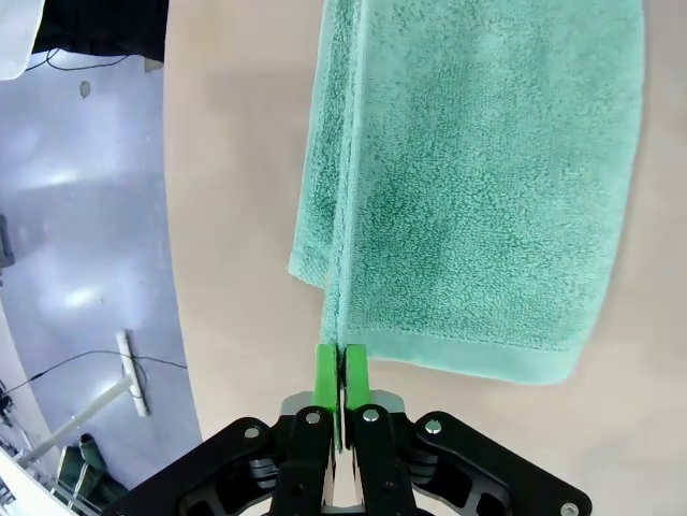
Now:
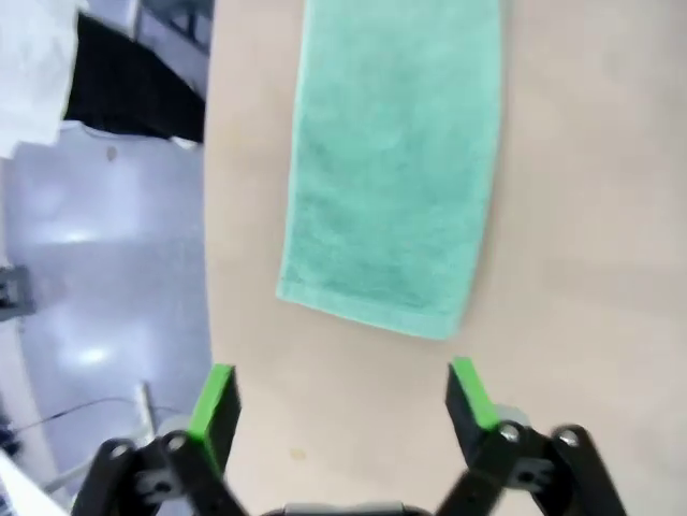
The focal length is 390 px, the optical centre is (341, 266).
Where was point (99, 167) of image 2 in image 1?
[73, 103]
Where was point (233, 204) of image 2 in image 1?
[207, 136]
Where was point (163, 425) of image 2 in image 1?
[149, 376]
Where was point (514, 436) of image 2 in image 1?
on the gripper
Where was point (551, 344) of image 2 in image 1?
[669, 365]
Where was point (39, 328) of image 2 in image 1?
[18, 280]
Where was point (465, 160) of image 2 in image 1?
[603, 86]
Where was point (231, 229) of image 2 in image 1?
[204, 175]
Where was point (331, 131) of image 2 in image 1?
[377, 15]
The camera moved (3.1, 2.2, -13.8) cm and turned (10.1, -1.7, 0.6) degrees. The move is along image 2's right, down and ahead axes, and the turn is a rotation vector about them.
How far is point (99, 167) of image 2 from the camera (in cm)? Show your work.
In image 1: (73, 103)
Lens distortion: too large to triangulate
Estimated depth ~ 164.8 cm
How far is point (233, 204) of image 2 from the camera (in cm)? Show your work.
In image 1: (207, 136)
Lens distortion: too large to triangulate
Estimated depth ~ 36.9 cm
